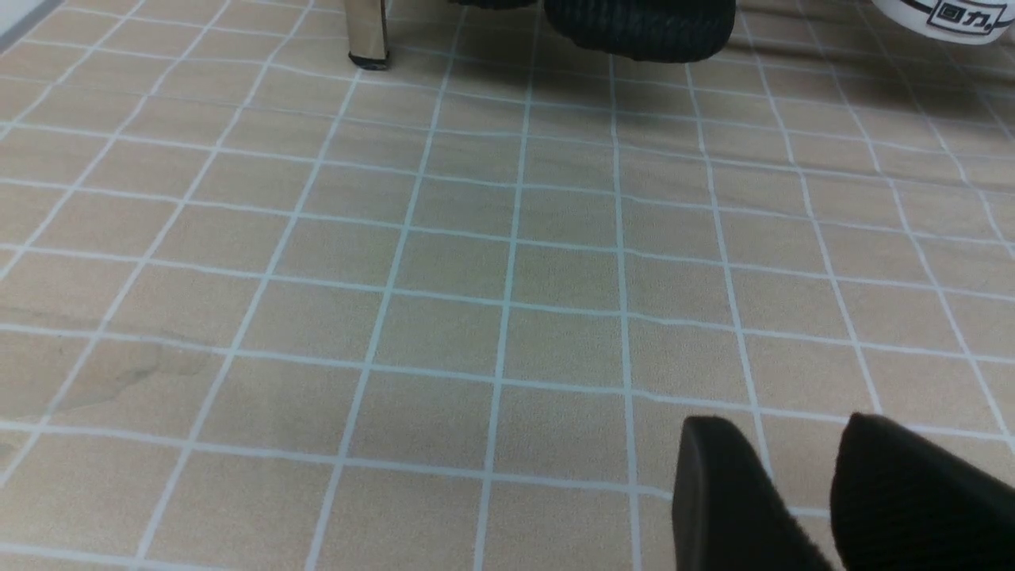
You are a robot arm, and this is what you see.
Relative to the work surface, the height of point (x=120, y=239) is 0.0 centimetres.
